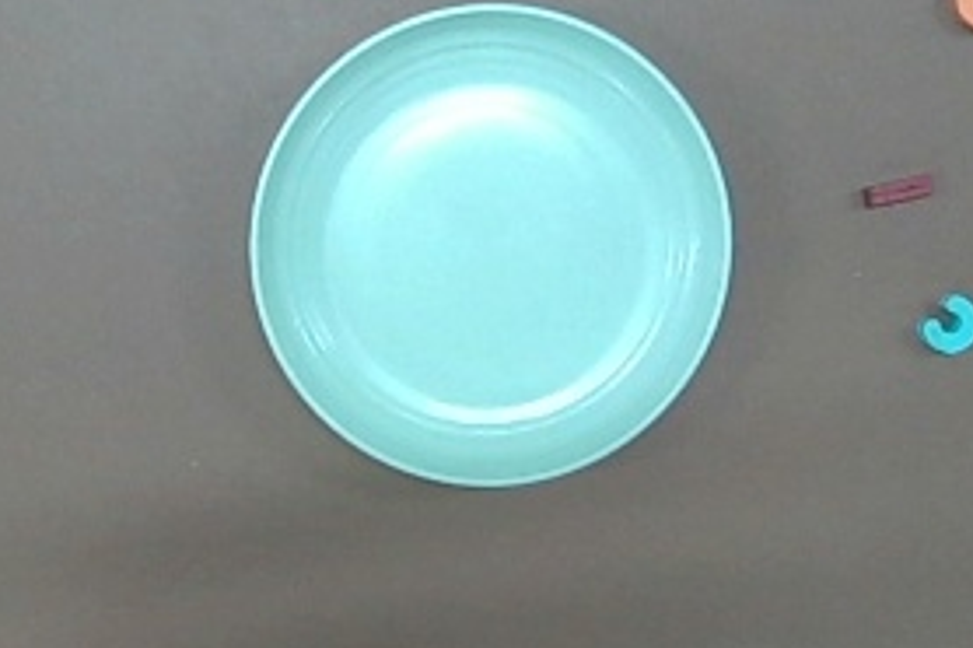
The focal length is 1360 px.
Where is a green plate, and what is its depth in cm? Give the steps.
Pixel: (491, 246)
Edges: (318, 416), (660, 75)
Size in the image = √((660 − 318)² + (416 − 75)²) = 483 px
Actual size ≈ 19.8 cm
Distance = focal length × actual size / size in the image = 1360 × 19.8 / 483 = 55.8 cm
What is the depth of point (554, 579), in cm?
60.2
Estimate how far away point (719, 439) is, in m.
0.594
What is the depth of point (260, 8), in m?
0.569
